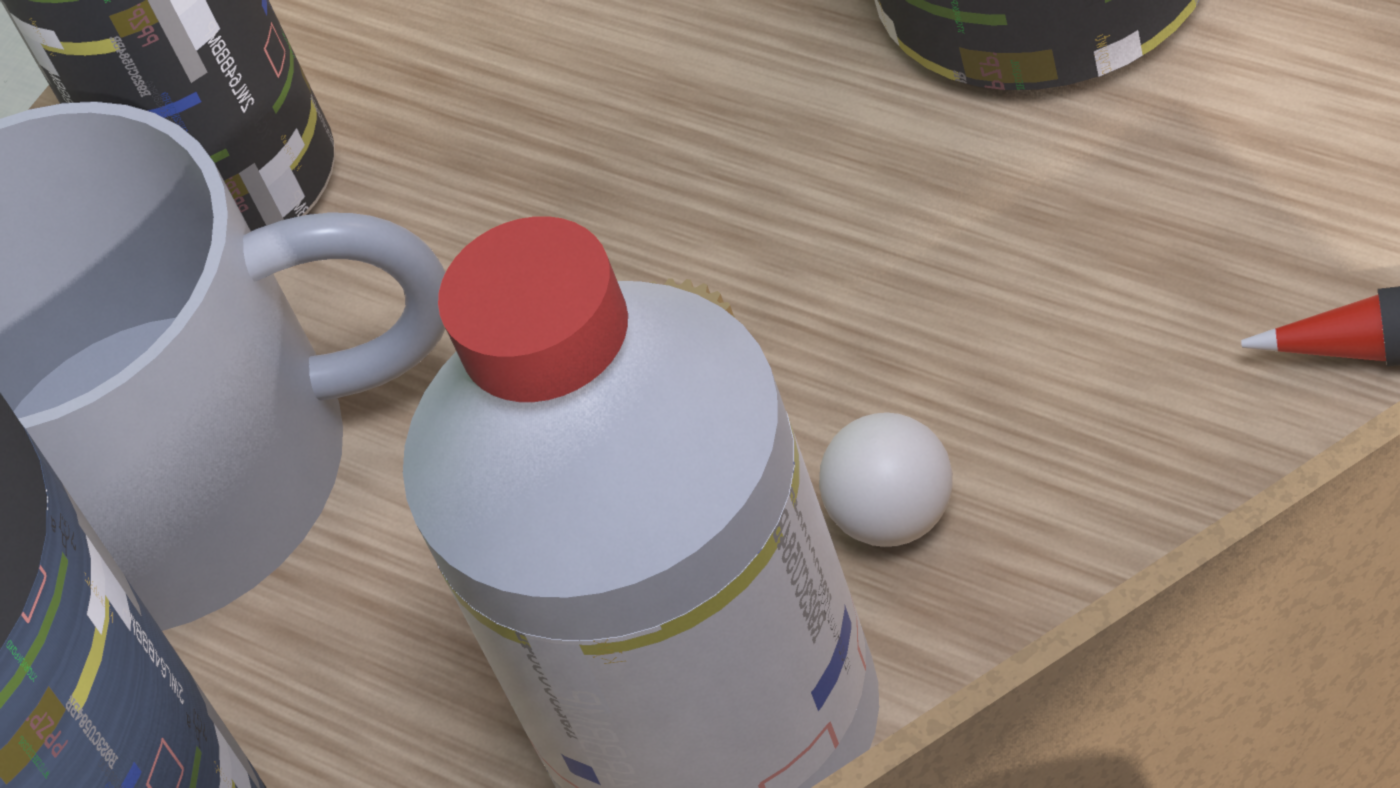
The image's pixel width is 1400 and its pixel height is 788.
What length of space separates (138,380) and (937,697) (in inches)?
6.77

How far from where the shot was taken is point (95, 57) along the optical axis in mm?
694

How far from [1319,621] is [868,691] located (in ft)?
0.40

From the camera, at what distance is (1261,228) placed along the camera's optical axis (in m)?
0.69

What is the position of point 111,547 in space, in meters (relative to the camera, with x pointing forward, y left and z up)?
(0.667, 0.123, -0.032)

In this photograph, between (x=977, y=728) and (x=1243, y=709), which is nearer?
(x=977, y=728)

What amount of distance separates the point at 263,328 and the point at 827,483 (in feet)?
0.41

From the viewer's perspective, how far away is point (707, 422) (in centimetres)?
55.2

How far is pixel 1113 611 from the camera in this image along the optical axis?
498 millimetres

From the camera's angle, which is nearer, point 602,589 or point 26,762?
point 26,762

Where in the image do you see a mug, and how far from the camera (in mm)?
(218, 386), 655 mm

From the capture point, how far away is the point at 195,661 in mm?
685

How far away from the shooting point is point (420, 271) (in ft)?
2.20

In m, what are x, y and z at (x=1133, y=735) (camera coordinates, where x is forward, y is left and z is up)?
(0.523, -0.071, -0.056)

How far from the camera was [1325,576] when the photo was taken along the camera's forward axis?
52.3 cm

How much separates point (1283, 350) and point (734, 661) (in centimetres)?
15.2

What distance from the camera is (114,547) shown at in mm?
667

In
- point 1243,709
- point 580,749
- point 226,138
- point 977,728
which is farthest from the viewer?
point 226,138

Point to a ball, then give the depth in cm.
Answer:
(885, 479), 64.1 cm
